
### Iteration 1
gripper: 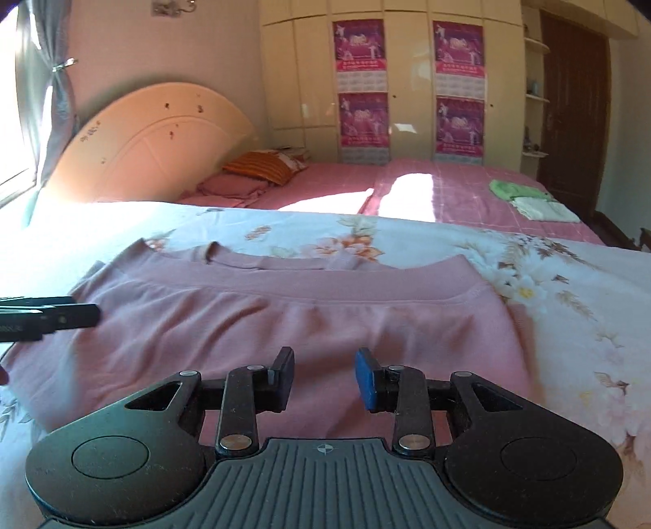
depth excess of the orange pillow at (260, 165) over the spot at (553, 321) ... 139.2 centimeters.

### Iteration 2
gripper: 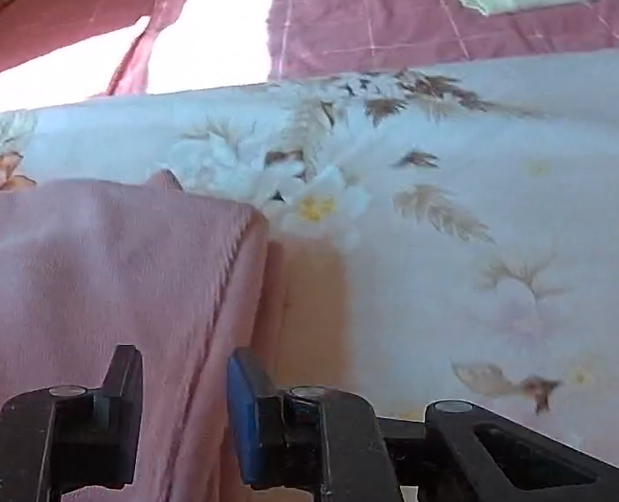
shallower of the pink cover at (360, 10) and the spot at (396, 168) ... The spot at (396, 168).
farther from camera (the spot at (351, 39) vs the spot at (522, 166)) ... The spot at (351, 39).
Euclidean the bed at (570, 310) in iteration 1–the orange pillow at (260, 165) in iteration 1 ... 165.9 centimeters.
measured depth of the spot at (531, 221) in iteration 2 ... 29.2 centimeters.

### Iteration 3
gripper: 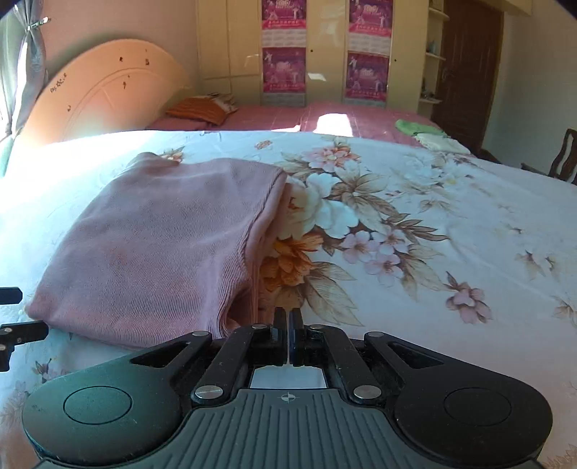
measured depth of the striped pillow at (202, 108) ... 151.0 centimeters.
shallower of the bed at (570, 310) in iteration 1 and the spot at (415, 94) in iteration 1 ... The bed at (570, 310) in iteration 1.
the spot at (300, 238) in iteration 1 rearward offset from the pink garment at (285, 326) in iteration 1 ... 14.4 centimeters.
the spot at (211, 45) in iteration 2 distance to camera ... 107.2 centimeters.
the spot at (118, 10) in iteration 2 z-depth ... 148.4 centimeters.
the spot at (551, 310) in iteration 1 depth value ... 23.0 centimeters.
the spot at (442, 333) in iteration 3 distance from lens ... 18.7 centimeters.
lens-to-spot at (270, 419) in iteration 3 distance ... 4.9 centimeters.
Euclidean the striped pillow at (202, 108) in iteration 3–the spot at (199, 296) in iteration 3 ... 169.4 centimeters.
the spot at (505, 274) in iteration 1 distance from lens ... 28.1 centimeters.
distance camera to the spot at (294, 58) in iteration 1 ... 189.4 centimeters.
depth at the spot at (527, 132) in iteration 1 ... 201.3 centimeters.
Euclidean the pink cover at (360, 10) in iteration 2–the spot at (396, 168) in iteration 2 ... 92.2 centimeters.
